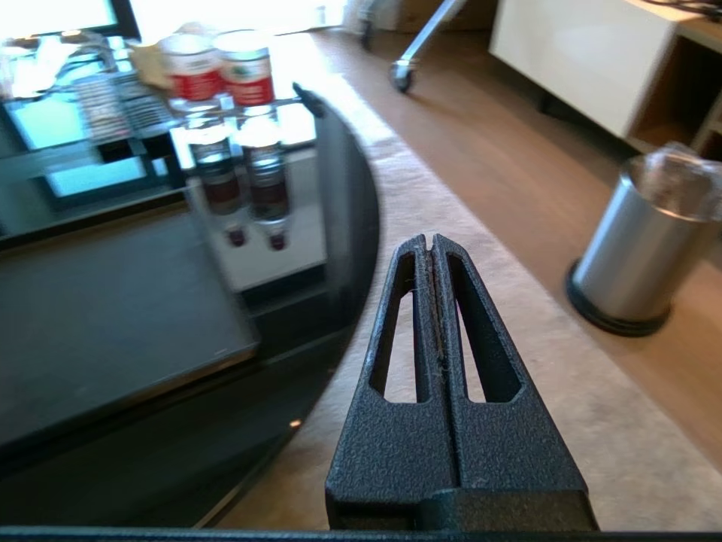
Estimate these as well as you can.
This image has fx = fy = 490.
The estimated depth of the point at <608, 113> from the camera is 130.0 centimetres.
The distance from the point at <84, 65> to the point at <333, 35> is 141.3 centimetres.
The scene depth at the point at <113, 162> is 59.0 centimetres.
distance from the point at <184, 141> to the point at <113, 162> is roughly 8.5 centimetres
The front-to-back separation from the point at <184, 141> back to the point at <483, 262> is 48.9 centimetres.
